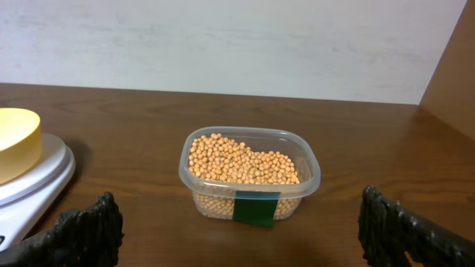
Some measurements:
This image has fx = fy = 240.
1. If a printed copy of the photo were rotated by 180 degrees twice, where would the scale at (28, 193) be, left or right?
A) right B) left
B
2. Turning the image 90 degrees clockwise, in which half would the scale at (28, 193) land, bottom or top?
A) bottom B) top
B
